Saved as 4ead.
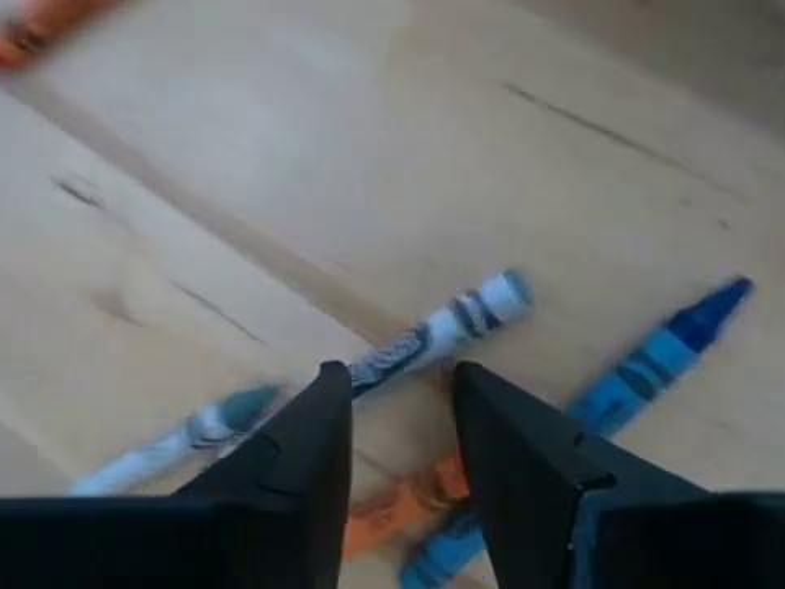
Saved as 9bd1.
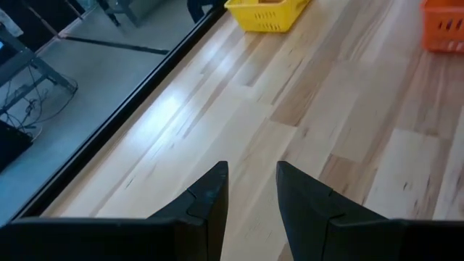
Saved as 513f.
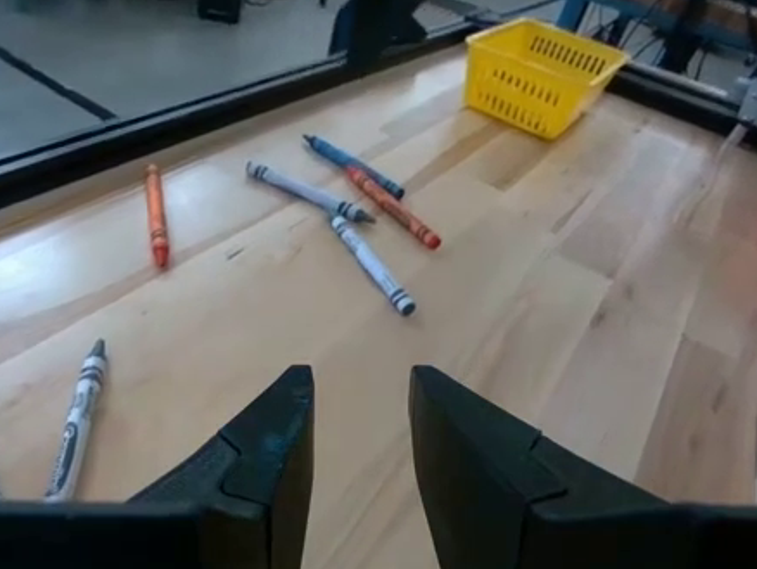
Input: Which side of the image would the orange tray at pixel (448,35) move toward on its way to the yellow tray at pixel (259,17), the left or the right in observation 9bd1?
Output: left
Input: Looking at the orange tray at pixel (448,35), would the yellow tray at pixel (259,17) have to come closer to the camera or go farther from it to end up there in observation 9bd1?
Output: closer
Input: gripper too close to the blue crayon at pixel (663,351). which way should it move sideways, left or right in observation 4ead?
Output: left
